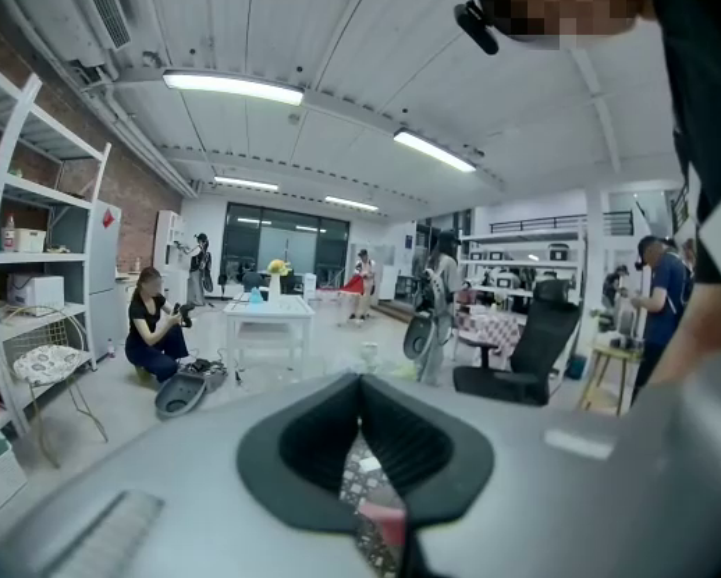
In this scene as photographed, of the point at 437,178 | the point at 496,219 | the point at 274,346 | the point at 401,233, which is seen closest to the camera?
the point at 274,346

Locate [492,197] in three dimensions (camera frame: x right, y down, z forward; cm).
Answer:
(270.0, -182.5, 364.6)

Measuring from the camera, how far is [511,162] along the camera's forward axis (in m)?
2.362

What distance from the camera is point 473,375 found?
1297mm

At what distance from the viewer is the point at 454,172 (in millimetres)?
2977

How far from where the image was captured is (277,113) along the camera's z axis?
188.6cm

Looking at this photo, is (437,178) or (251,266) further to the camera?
(251,266)

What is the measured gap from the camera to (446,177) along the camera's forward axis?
3229 millimetres

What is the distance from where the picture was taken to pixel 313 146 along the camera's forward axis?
8.714 feet

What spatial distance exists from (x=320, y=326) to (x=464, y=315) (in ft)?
8.085

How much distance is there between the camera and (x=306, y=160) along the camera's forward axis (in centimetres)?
310.3

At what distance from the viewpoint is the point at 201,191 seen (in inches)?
149.99

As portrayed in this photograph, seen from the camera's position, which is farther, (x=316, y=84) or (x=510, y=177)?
(x=510, y=177)

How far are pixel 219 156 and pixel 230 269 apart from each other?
8.483 ft

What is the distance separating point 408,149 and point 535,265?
2357mm

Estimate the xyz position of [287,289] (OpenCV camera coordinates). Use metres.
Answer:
(-1.647, 0.014, 4.574)

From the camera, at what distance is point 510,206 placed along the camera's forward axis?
22.504 ft

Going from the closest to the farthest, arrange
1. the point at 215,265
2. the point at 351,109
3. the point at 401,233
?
1. the point at 351,109
2. the point at 215,265
3. the point at 401,233

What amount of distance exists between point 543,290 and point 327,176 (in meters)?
3.708

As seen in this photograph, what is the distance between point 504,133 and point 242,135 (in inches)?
136.02

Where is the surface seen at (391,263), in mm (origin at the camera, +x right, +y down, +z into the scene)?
(834, -660, 5492)

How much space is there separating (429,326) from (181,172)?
5.311 metres

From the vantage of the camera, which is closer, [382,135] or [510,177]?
[382,135]
